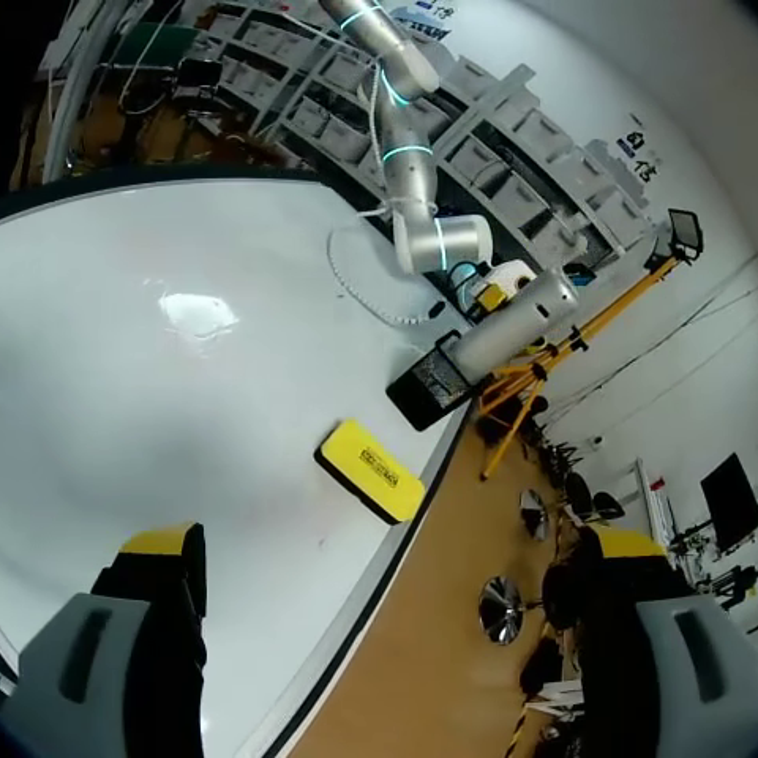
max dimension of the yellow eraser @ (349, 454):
113 millimetres
